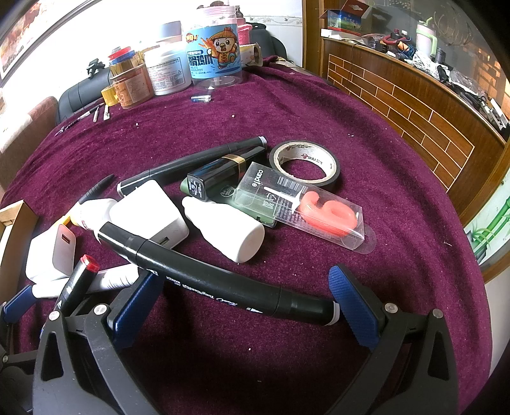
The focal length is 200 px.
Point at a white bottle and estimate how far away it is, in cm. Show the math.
Pixel: (229, 230)
Edge pixels: (209, 243), (231, 206)
Size in pixels = √((231 - 209)² + (243 - 206)²) = 43 px
Physical size ≈ 2.5 cm
Distance from the camera = focal length × physical size / size in pixels = 200 × 2.5 / 43 = 11.6 cm
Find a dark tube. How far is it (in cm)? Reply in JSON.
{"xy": [223, 172], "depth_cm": 13.0}
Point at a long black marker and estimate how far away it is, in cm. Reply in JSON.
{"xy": [217, 281], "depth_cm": 8.9}
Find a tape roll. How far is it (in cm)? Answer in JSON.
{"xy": [304, 163], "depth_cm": 17.2}
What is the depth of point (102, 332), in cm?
4.7
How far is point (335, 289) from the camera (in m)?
0.097
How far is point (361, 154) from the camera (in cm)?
17.8
